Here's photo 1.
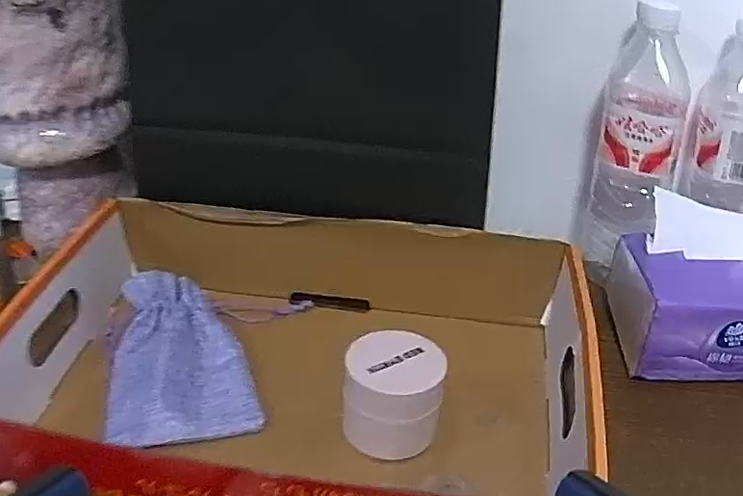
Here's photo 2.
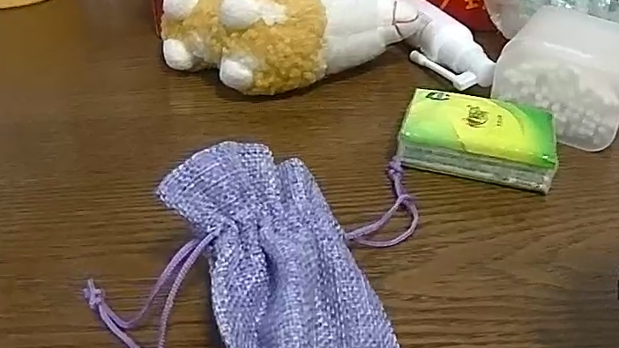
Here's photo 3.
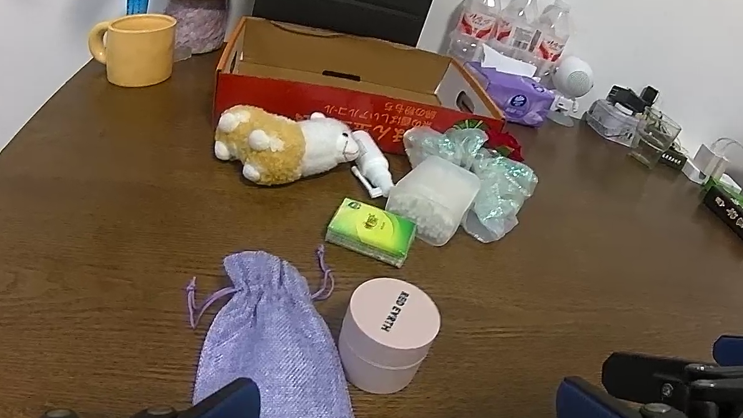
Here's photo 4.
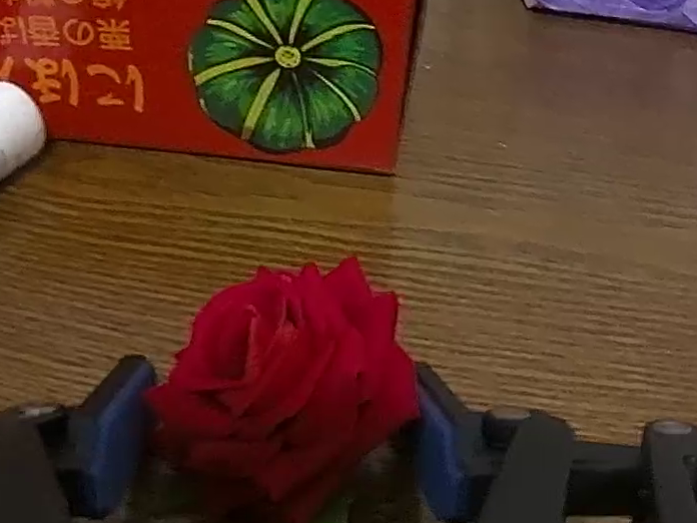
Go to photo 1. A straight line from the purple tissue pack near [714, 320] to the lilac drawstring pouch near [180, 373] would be 13 inches long.
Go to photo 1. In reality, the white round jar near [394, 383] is 2 inches wide.
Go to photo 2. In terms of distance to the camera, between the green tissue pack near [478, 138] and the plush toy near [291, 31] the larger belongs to the plush toy.
